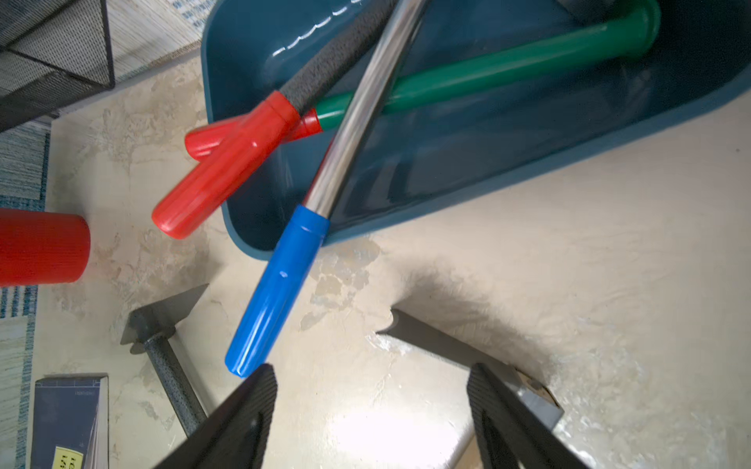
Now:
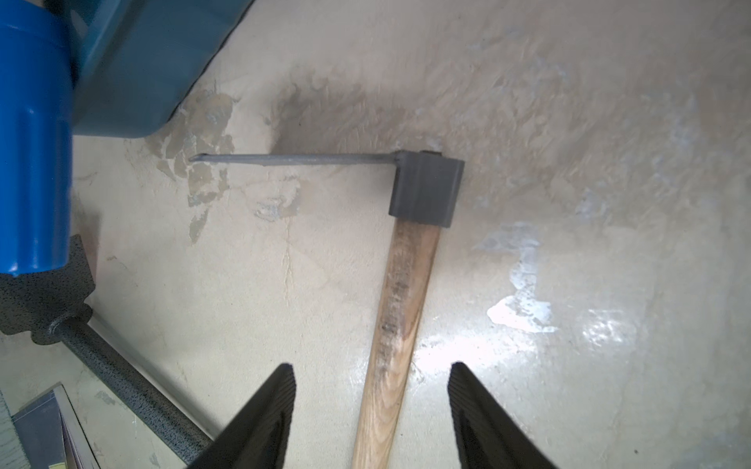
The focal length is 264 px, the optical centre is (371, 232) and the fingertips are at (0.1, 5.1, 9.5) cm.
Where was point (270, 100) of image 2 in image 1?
[412, 268]
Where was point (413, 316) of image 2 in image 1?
out of view
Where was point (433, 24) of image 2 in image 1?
[555, 288]
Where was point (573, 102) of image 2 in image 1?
[642, 392]
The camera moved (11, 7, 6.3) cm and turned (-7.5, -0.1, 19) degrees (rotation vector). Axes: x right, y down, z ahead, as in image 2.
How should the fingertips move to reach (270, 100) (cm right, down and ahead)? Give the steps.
Match in image 1: (412, 268)
Lens distortion: small
Corrected for the turn = (412, 268) rotated by (7.5, 0.1, -19) degrees = (416, 219)
Disparity in x = 416 − 270 = 146 px
Pixels from centre = 416 − 371 = 45 px
Depth = (focal length × move right − pixels from centre × move ahead) / disparity = (264 × 11 − 45 × 6.3) / 146 = (2904 − 283.5) / 146 = 2620.5 / 146 = 17.9 cm
Right of the camera ≈ -6.8 cm
Down from the camera ≈ -8.3 cm
From the fingertips = (right, down, depth) − fingertips = (-6.8, -8.3, 17.9) − (0.1, 5.1, 9.5) = (-6.9, -13.4, 8.4) cm
Between the fingers? no
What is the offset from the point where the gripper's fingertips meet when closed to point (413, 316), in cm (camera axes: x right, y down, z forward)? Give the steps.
Match in image 1: out of view, so can't triangulate
Depth ≈ 14.3 cm
Right of the camera ≈ 2.3 cm
Down from the camera ≈ 4.3 cm
From the fingertips = (right, down, depth) − fingertips = (2.3, 4.3, 14.3) − (0.1, 5.1, 9.5) = (2.2, -0.8, 4.8) cm
Between the fingers? no
